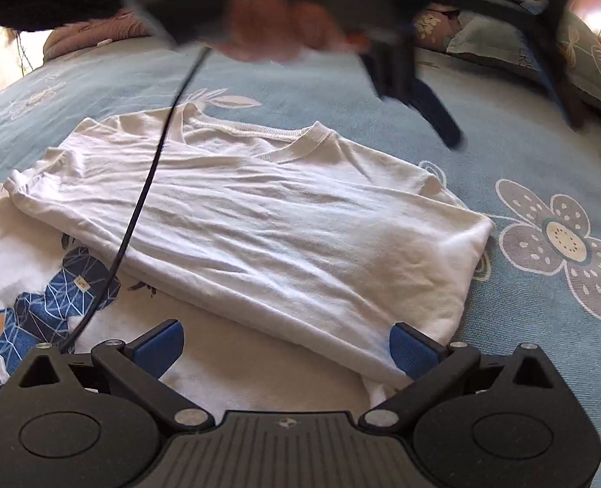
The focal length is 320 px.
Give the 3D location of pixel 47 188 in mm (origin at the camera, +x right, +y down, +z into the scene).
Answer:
(-249, -57, 243)

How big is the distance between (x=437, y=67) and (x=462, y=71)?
0.053m

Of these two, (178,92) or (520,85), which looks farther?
(520,85)

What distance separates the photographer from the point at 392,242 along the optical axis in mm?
184

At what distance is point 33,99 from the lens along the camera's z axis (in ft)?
1.654

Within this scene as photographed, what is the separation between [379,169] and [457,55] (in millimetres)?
518

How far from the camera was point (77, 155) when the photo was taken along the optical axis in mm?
282

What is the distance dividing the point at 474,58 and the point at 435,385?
656mm

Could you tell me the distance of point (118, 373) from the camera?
6.7 cm

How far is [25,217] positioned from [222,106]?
0.817 feet

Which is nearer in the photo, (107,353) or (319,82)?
(107,353)

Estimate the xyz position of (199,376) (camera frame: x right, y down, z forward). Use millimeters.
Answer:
(-49, 65, 144)

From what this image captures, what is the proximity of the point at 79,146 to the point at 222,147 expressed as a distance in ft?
0.620

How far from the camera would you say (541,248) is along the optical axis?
0.202 metres

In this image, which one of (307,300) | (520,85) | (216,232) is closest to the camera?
(307,300)

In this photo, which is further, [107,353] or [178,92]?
[178,92]

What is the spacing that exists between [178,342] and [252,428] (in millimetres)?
84

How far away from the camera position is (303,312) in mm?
149

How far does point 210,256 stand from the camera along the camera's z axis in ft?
0.580

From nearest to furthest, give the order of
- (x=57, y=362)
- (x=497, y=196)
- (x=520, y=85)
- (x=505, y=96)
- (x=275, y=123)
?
(x=57, y=362) < (x=497, y=196) < (x=275, y=123) < (x=505, y=96) < (x=520, y=85)

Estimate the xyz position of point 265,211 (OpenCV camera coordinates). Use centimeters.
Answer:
(-2.2, -2.1, 20.2)

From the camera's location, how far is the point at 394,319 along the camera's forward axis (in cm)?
15.1

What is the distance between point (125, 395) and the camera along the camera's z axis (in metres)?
0.064
